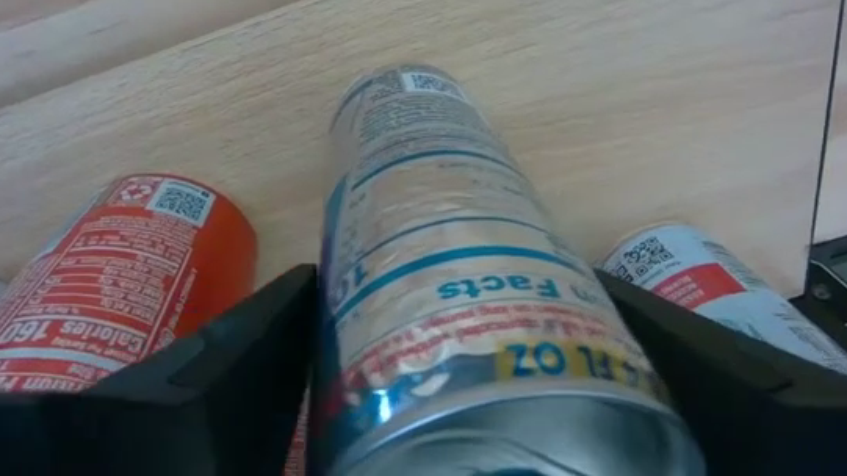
Q: Sweeping your eyes left to right across the picture, which one do you see second, the red-orange can at [102, 281] or the red-and-white can at [680, 273]?
A) the red-orange can
B) the red-and-white can
A: B) the red-and-white can
Q: Assuming identical actual sizes, which would cover fewer pixels: the red-orange can at [102, 281] or the red-and-white can at [680, 273]?
A) the red-orange can
B) the red-and-white can
A: B) the red-and-white can
Q: If I widen the canvas only on the side where the red-orange can at [102, 281] lies relative to the gripper, do I extend the left or right edge?
A) right
B) left
A: B) left
